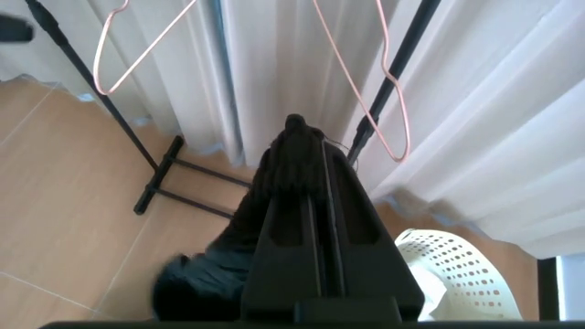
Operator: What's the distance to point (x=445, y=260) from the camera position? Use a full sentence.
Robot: The camera sees point (x=445, y=260) at a depth of 111.4 cm.
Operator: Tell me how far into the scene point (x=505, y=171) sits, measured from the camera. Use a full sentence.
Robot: In this image, the depth of point (x=505, y=171) is roughly 88.4 cm.
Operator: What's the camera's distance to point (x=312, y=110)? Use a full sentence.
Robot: Along the camera's viewing axis, point (x=312, y=110) is 98.6 cm out.
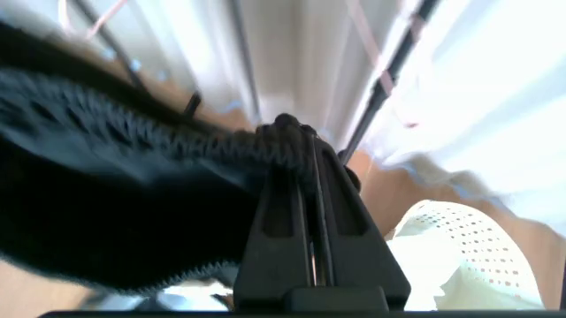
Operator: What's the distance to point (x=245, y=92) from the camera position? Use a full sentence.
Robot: The camera sees point (x=245, y=92) at a depth of 113.3 cm.
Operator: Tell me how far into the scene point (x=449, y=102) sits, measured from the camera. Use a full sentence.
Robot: In this image, the depth of point (x=449, y=102) is roughly 73.8 cm.
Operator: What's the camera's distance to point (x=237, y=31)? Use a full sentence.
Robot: Along the camera's viewing axis, point (x=237, y=31) is 83.2 cm out.
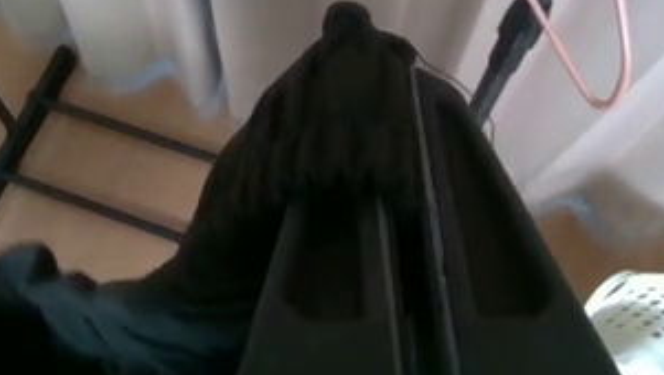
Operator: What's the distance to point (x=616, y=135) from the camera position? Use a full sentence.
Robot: The camera sees point (x=616, y=135) at a depth of 107.6 cm.
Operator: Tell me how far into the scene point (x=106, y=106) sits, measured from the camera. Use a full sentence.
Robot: In this image, the depth of point (x=106, y=106) is roughly 142.5 cm.
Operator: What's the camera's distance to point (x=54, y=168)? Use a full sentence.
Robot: Along the camera's viewing axis, point (x=54, y=168) is 137.4 cm out.
